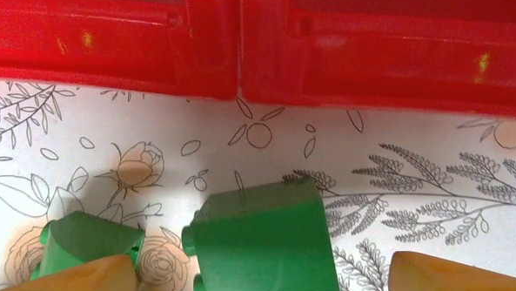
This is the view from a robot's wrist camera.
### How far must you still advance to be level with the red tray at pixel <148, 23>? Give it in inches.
0.5in

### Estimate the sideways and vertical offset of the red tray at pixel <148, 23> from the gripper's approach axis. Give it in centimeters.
left 2.6cm / up 6.3cm

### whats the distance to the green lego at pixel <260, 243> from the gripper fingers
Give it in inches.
0.3in

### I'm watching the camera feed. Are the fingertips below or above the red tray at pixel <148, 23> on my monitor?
below

